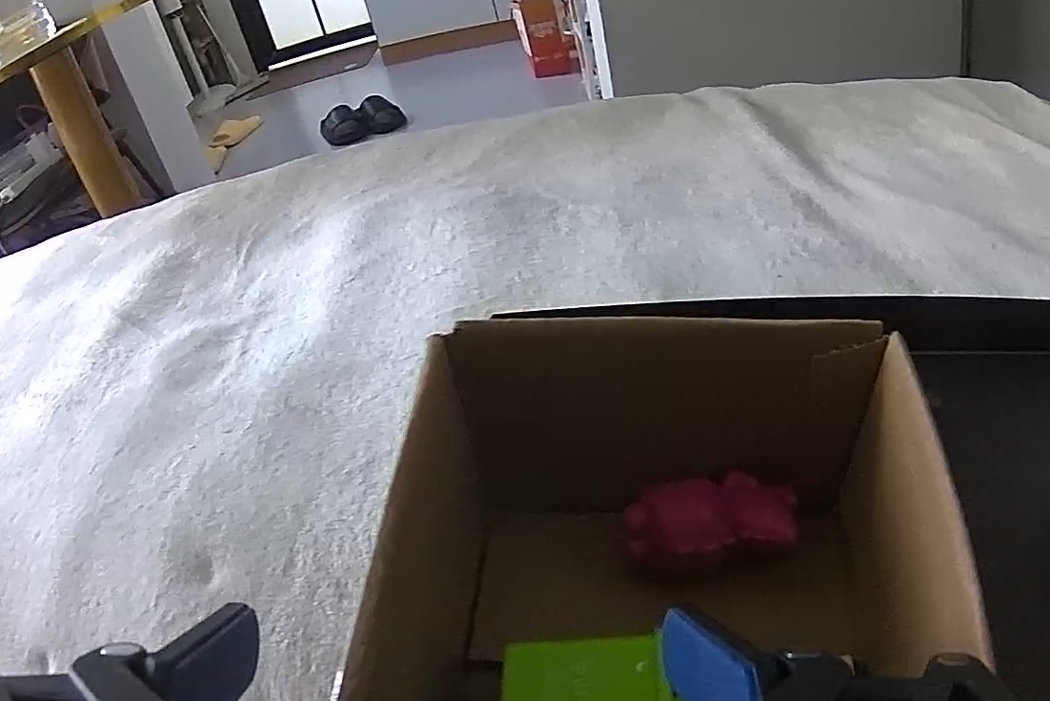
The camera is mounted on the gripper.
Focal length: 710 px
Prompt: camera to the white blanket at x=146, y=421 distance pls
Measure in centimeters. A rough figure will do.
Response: 40 centimeters.

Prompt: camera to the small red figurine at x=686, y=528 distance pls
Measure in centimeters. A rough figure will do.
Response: 22 centimeters.

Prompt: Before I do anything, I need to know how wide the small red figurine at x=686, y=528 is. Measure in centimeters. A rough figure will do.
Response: Something like 3 centimeters.

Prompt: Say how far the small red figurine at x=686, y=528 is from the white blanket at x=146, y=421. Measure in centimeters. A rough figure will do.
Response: ~33 centimeters

